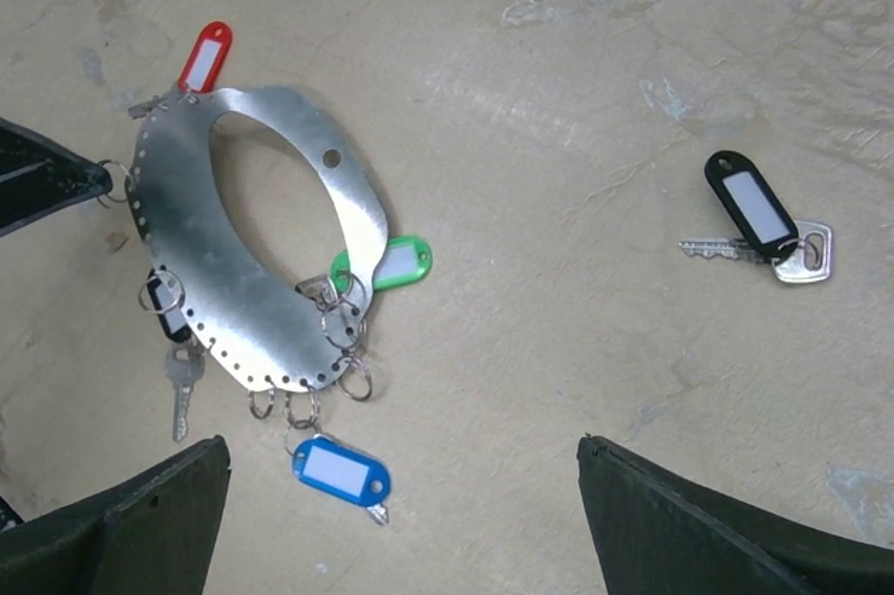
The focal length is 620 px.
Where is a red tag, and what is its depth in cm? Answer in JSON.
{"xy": [212, 44], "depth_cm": 34.7}
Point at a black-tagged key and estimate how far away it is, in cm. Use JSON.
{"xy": [762, 219], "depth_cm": 23.3}
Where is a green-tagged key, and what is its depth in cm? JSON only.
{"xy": [406, 265], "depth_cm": 29.0}
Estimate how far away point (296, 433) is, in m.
0.305
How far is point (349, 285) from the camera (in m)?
0.300
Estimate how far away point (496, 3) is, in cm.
29.1
